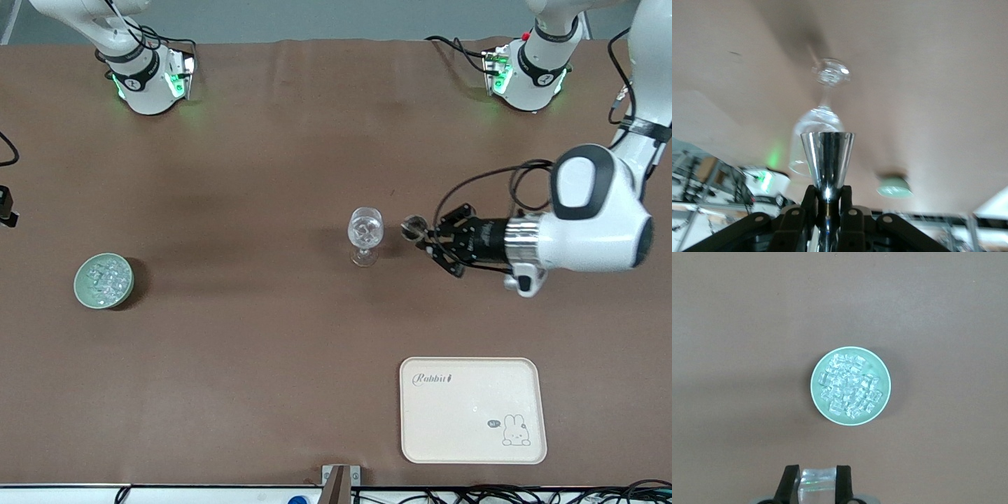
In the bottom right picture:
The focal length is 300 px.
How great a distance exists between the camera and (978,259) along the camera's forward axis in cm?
52.1

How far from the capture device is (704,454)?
1.882 feet

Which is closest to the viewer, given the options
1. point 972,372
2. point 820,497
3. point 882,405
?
point 820,497

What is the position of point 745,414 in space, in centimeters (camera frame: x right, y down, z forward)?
(-17.9, 7.0, 56.2)

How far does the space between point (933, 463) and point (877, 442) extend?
0.376 feet

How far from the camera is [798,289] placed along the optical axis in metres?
0.53

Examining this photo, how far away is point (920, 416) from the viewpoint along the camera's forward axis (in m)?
0.56

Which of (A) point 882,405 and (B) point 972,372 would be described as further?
(B) point 972,372

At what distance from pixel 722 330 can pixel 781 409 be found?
179mm

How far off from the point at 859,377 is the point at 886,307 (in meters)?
0.13

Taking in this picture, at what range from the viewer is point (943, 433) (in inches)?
22.23

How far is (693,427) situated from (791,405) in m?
0.20

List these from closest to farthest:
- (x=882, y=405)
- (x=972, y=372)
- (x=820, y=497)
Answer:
(x=820, y=497)
(x=882, y=405)
(x=972, y=372)

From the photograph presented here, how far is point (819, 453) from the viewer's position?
571 millimetres

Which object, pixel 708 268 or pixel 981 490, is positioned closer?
pixel 708 268

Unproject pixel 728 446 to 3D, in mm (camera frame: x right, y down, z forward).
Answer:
(-216, 132, 571)

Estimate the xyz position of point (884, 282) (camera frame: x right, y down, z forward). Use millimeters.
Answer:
(79, -170, 528)

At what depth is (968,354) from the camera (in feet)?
1.78

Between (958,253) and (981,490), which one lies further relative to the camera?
(981,490)

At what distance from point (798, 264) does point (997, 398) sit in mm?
438

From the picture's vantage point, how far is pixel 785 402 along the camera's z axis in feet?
1.83

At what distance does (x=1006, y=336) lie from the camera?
21.22 inches

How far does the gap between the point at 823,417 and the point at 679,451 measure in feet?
0.95
